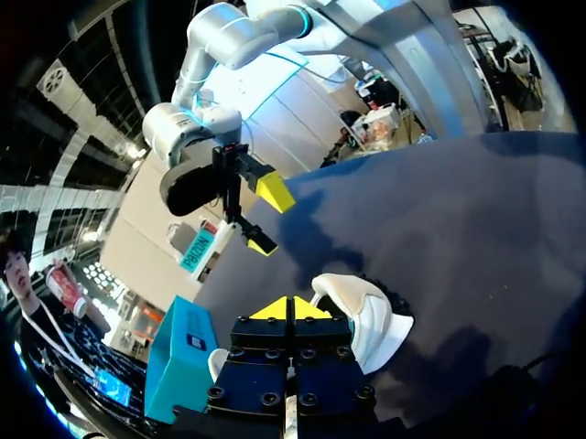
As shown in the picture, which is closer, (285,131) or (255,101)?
(255,101)

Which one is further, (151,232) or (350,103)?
(350,103)

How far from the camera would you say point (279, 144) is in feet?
7.189

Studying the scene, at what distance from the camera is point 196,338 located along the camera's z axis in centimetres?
40.1

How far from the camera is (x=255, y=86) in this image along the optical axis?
148.5 centimetres

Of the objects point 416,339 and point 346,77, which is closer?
point 416,339

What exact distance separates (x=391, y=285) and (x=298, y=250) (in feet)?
0.836

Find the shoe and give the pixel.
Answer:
(371,315)

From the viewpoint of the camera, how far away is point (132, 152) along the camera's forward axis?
12.881 ft

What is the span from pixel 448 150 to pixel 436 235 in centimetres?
18.4

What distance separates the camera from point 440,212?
0.710ft

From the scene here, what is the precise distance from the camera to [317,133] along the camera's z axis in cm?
243.8

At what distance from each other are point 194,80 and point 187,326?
28.14 inches

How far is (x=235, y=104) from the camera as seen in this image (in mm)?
1571

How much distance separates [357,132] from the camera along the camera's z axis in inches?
86.04

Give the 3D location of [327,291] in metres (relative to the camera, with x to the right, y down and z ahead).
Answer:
(0.031, 0.057, 0.157)

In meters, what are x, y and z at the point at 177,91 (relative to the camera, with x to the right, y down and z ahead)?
(-0.394, -0.456, 0.463)

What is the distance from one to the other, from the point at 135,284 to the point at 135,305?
1.589 m
